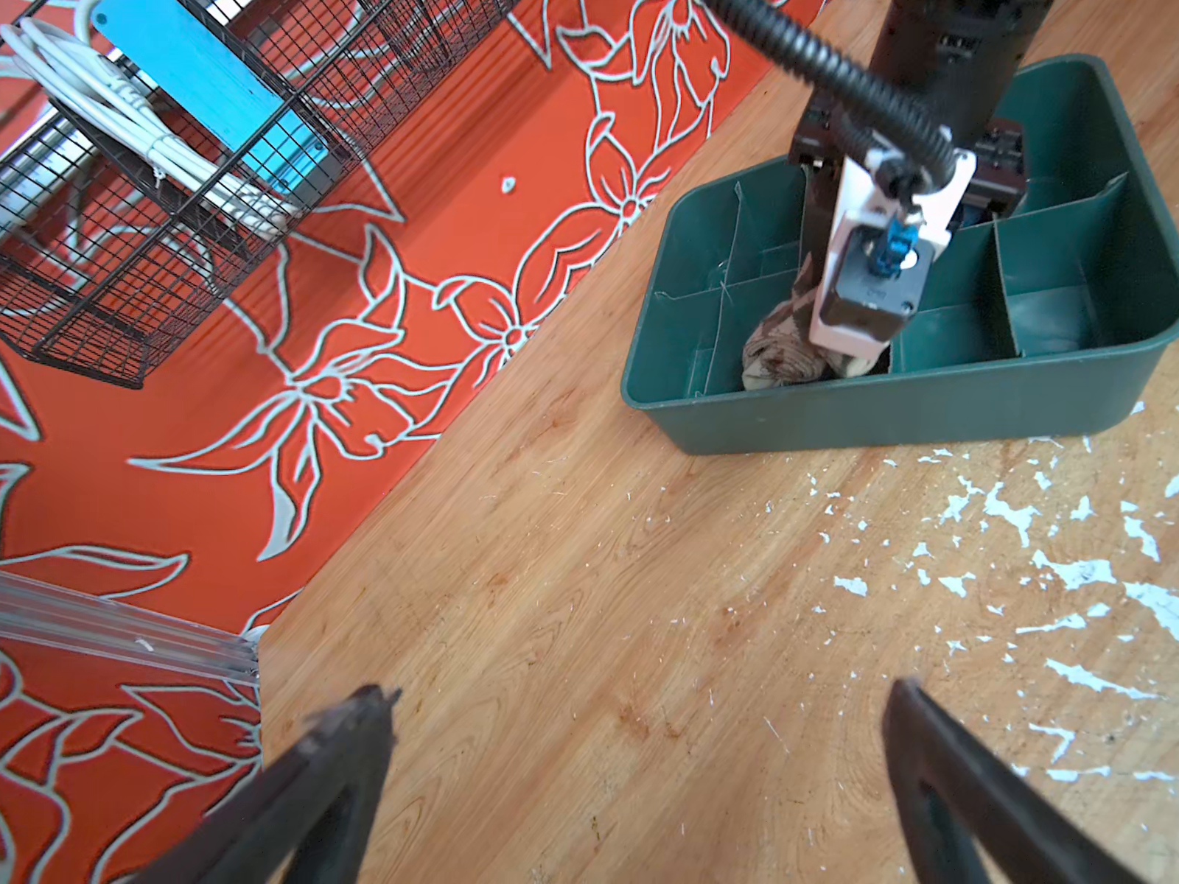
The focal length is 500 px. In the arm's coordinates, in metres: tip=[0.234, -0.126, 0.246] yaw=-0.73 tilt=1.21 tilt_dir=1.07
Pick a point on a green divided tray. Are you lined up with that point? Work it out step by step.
Green divided tray: pixel (1062, 292)
Spot straight below the gripper: (854, 799)
Offset right in the image ≈ 0.201 m
Offset up in the image ≈ 0.246 m
Image right, in the arm's axes = (cos(yaw), sin(yaw)) = (cos(-0.73), sin(-0.73)) = (0.745, -0.667)
Image up, in the arm's axes = (-sin(yaw), cos(yaw)) = (0.667, 0.745)
Move = offset right * image right + offset up * image up = 0.201 * (0.745, -0.667) + 0.246 * (0.667, 0.745) = (0.314, 0.049) m
Target = tip + move = (0.234, -0.126) + (0.314, 0.049) = (0.548, -0.077) m
Length of the move = sqrt(0.314^2 + 0.049^2) = 0.318 m
Lined up (within 0.02 m)? 0.318 >= 0.02, so no
